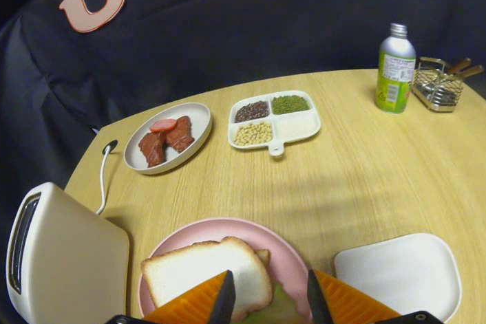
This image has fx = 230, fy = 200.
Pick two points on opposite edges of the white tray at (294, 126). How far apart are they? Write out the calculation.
Actual size ≈ 17.0 cm
Edges: (227, 134), (318, 115)
Apparent size = √((318 − 227)² + (134 − 115)²) = 93 px
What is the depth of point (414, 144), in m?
0.32
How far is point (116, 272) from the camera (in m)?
0.22
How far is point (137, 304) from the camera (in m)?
0.23
